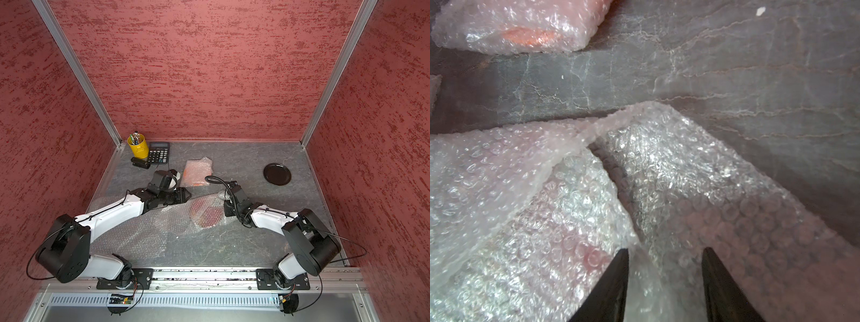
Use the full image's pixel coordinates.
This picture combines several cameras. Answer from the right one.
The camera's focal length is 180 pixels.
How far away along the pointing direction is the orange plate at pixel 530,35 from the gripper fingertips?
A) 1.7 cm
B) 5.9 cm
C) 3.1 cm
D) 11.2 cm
D
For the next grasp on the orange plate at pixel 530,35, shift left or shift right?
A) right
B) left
B
